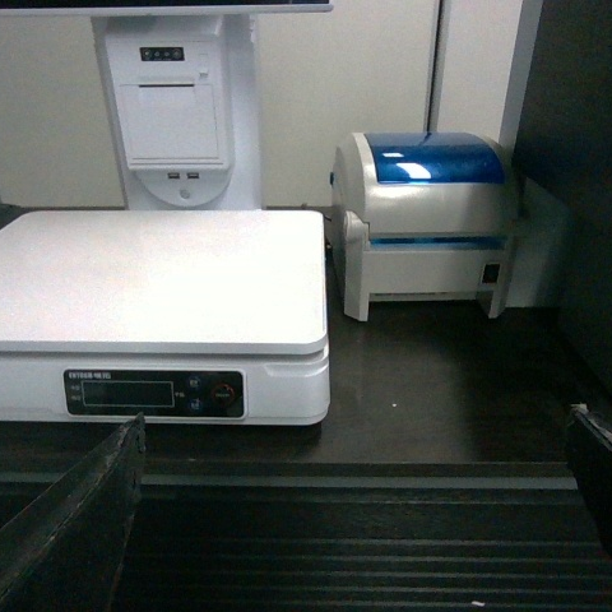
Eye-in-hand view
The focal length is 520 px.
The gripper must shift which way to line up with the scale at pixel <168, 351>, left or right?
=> Left.
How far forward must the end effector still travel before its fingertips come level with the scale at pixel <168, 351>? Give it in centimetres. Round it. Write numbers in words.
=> Twenty-three centimetres.
